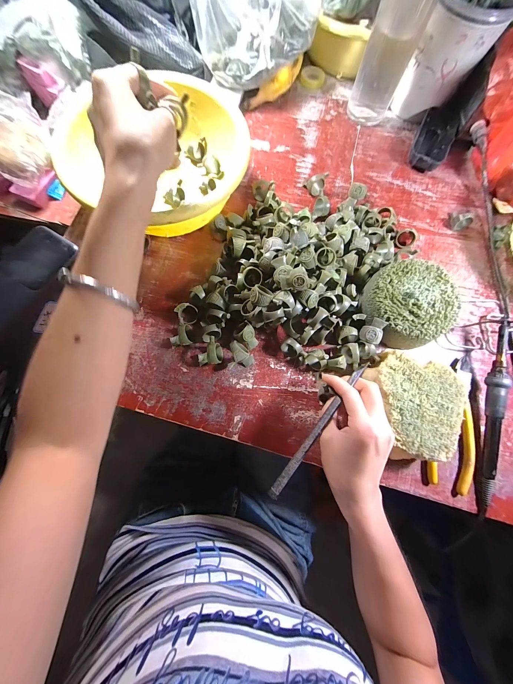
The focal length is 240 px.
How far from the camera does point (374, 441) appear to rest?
0.21m

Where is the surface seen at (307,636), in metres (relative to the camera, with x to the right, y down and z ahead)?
(0.036, 0.209, 0.172)

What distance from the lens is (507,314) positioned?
0.33m

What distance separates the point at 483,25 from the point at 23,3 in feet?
1.98

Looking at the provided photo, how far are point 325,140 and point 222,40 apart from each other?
196 mm

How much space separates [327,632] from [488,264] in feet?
1.53

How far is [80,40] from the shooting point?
13.32 inches

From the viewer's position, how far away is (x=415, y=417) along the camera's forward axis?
0.25 metres

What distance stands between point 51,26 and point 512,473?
81.8 centimetres

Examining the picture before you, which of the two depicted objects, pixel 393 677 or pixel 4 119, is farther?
pixel 4 119

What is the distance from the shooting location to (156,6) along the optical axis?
35.1cm

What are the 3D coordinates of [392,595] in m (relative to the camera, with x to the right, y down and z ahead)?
(0.133, 0.248, 0.237)

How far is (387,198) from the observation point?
37.6 cm

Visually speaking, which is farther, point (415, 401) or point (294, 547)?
point (294, 547)

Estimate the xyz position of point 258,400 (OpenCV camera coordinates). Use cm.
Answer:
(0.2, 7.1, 29.4)

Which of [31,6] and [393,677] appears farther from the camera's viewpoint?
[31,6]

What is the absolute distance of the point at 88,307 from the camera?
7.06 inches

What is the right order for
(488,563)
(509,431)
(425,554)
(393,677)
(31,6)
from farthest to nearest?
(425,554) > (488,563) > (31,6) > (509,431) > (393,677)

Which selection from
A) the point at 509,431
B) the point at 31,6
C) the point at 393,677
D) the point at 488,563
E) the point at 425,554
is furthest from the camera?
the point at 425,554

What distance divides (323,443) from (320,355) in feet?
0.31

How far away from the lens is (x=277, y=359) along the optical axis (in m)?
0.31

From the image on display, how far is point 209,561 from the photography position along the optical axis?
27.1 centimetres

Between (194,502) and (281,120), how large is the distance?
61.6cm
